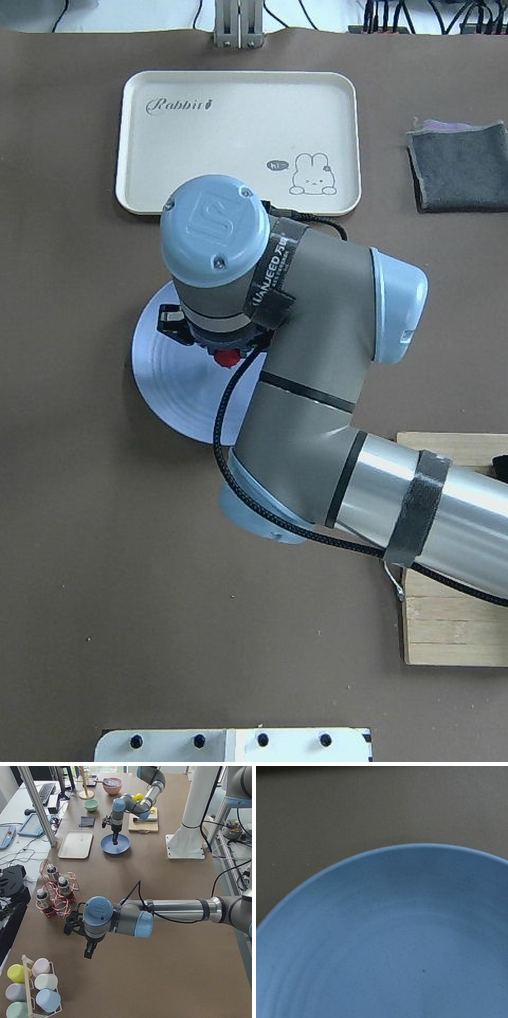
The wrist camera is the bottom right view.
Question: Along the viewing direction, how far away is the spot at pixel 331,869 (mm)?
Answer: 159 mm.

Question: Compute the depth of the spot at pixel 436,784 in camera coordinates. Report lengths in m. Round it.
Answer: 0.20 m.

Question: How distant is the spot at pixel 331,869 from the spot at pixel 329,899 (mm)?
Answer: 19 mm.

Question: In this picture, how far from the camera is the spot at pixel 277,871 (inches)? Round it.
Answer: 8 in.

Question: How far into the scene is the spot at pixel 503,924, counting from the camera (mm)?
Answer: 170 mm.

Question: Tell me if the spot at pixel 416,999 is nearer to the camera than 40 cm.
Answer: Yes.

